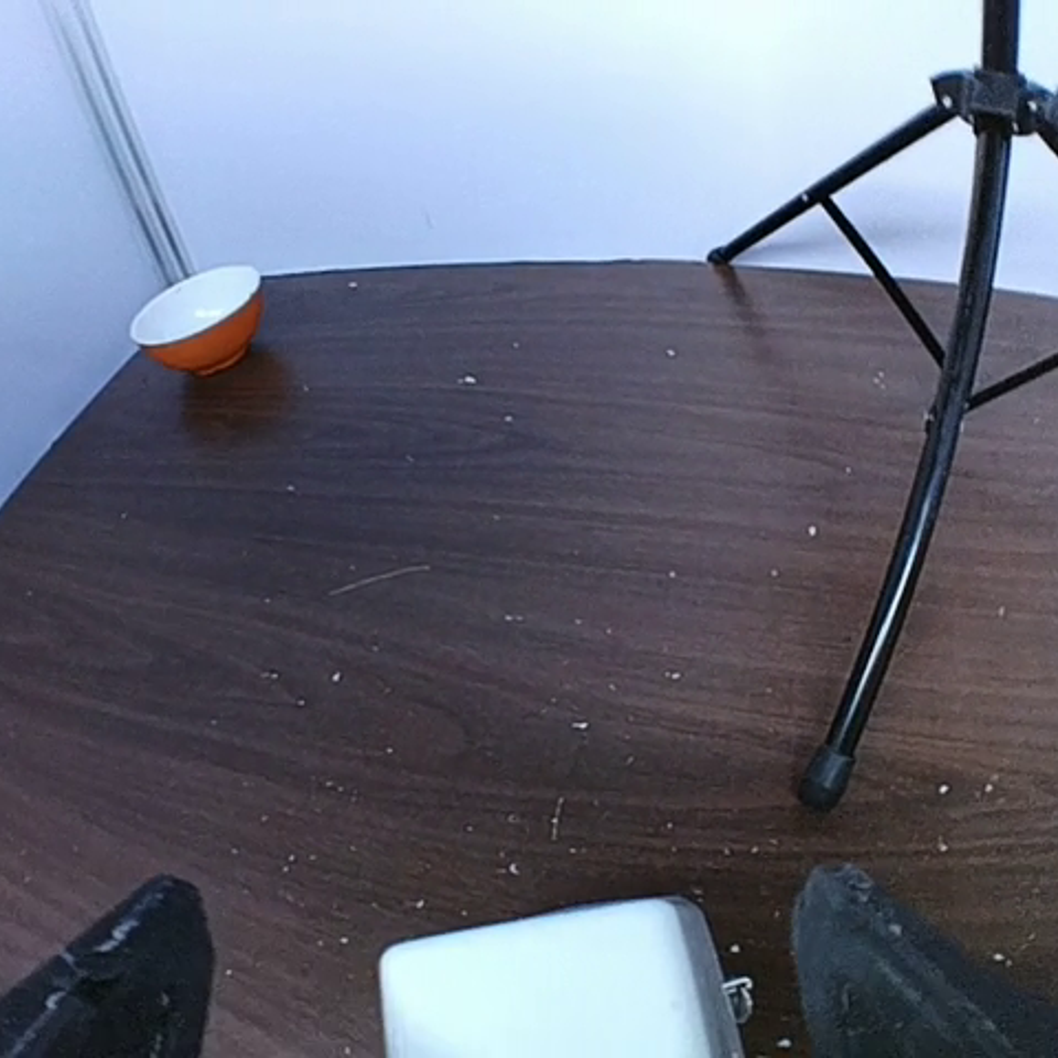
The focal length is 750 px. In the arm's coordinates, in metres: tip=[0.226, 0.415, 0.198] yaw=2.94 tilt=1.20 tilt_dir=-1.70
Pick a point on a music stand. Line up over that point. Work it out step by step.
Music stand: at (992, 98)
Going straight down, the gripper lands at: (503, 926)
Error right in the image ≈ 0.232 m
Error up in the image ≈ 0.275 m
Image right, in the arm's axes = (cos(yaw), sin(yaw)) = (cos(2.94), sin(2.94)) = (-0.980, 0.200)
Image up, in the arm's axes = (-sin(yaw), cos(yaw)) = (-0.200, -0.980)
Move = error right * image right + error up * image up = 0.232 * (-0.980, 0.200) + 0.275 * (-0.200, -0.980) = (-0.282, -0.223) m
Goal = tip + move = (0.226, 0.415) + (-0.282, -0.223) = (-0.056, 0.192) m
Distance to move = sqrt((-0.282)^2 + (-0.223)^2) = 0.360 m
Lined up already (within 0.02 m)? 0.360 >= 0.02, so no
